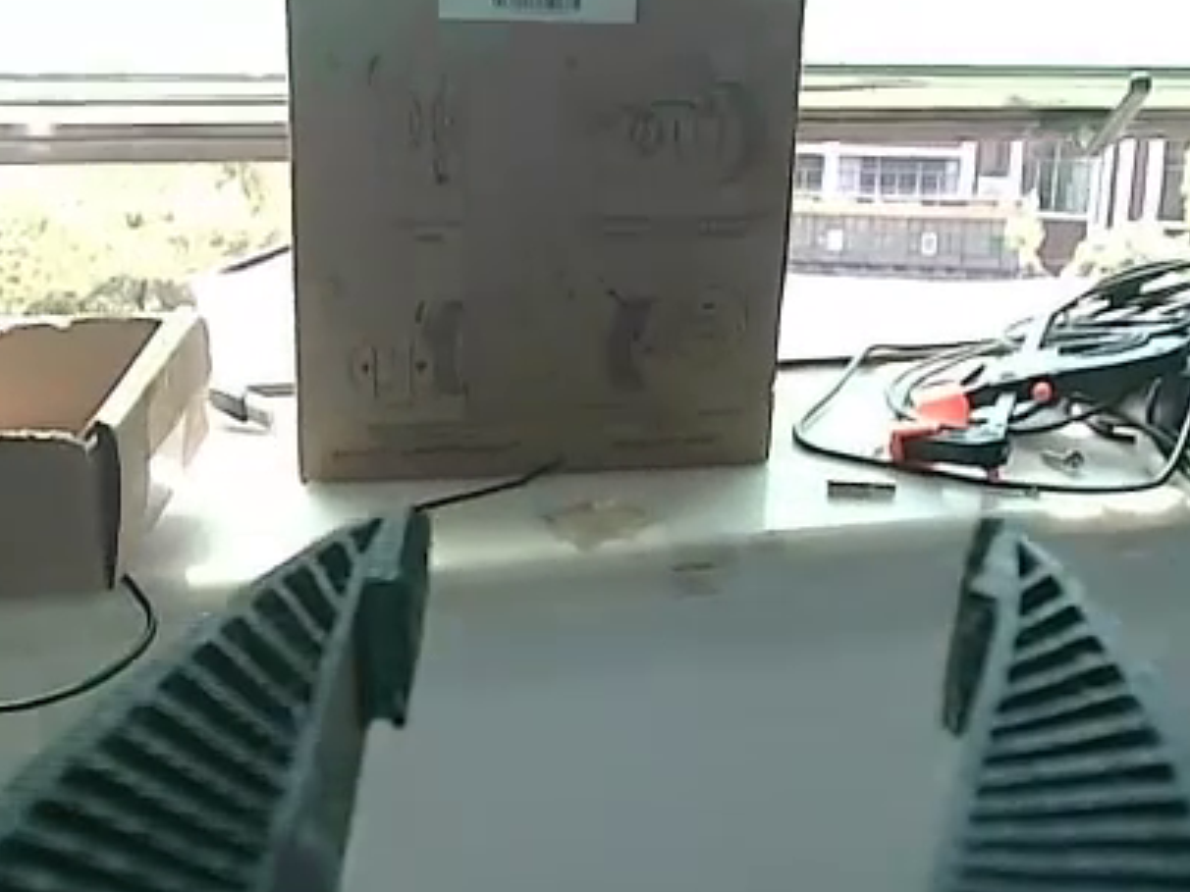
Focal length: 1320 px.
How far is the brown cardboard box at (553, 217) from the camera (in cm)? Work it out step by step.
Actual span ≈ 18.0 cm
Edges: (296, 217), (787, 217)
Apparent span = 787 − 296 = 491 px
Depth = focal length × actual span / apparent span = 1320 × 18.0 / 491 = 48.4 cm
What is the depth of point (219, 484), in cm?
48.8
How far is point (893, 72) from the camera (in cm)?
94.9
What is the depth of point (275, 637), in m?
0.10
